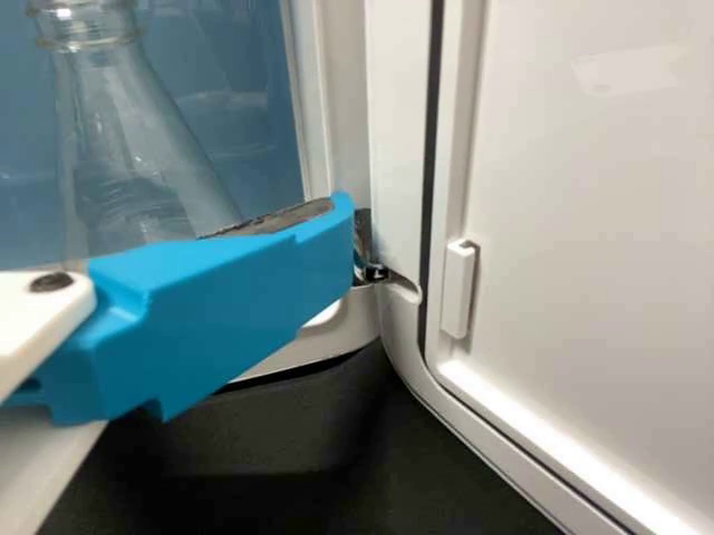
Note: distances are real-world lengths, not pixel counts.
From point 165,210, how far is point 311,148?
6.8cm

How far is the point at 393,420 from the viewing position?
191 mm

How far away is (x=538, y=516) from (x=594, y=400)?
5.5 centimetres

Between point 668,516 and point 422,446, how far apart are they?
0.263ft

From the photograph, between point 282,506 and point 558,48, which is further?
point 282,506

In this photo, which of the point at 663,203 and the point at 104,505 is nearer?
the point at 663,203

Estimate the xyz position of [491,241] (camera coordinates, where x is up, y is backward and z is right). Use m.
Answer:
(0.008, -0.135, 0.039)

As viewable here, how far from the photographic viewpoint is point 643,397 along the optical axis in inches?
4.48

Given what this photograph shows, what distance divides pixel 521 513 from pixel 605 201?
107 millimetres

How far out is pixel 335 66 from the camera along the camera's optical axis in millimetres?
151

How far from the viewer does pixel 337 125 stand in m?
0.161

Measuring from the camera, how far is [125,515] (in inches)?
6.69

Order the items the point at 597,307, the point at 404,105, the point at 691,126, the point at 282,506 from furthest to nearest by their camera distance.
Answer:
1. the point at 282,506
2. the point at 404,105
3. the point at 597,307
4. the point at 691,126

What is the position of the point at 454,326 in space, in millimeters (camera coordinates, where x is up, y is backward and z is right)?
(-18, -154, 32)

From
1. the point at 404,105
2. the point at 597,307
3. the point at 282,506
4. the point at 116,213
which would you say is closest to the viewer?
the point at 597,307

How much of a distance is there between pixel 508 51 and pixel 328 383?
148 millimetres

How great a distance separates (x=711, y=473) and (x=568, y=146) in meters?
0.078

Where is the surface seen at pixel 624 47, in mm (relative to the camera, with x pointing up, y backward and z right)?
(41, -91, 50)

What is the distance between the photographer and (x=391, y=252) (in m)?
0.168

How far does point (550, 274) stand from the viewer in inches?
4.84

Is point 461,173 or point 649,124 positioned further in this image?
point 461,173

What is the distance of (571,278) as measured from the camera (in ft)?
0.388

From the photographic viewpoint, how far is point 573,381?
129 millimetres
